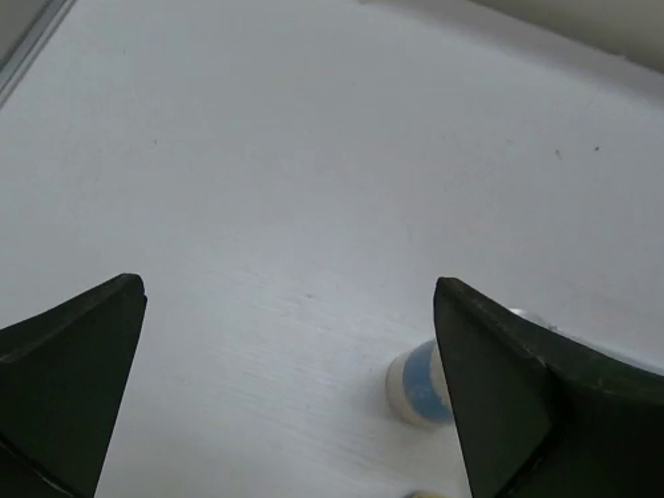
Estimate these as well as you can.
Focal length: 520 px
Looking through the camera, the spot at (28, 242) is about 16 inches away.
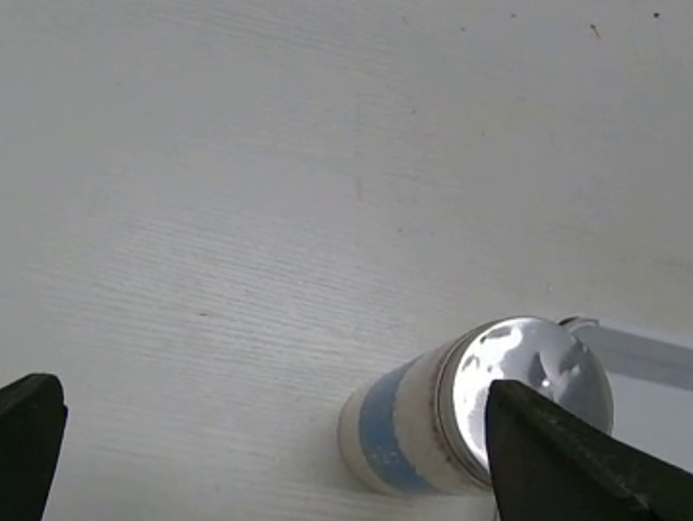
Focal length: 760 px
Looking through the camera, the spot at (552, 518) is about 4 inches away.
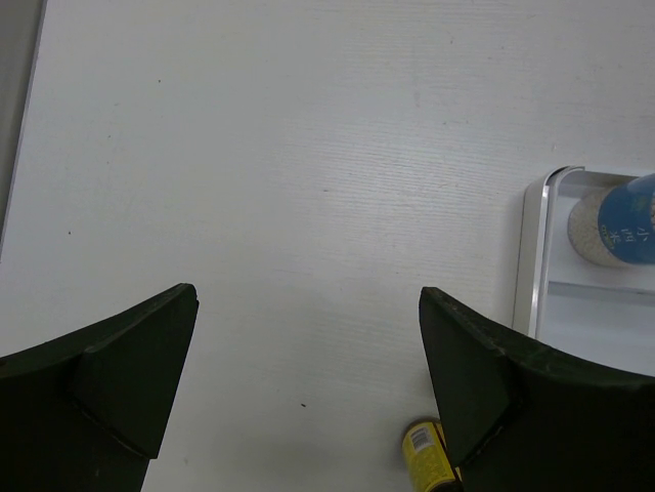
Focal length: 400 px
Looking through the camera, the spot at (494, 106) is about 13 inches away.
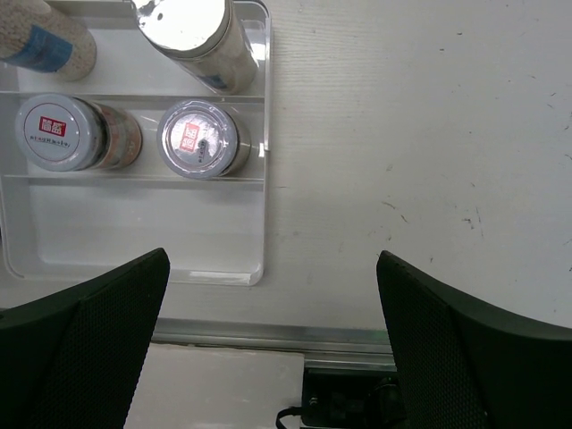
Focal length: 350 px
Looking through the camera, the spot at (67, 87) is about 14 inches away.
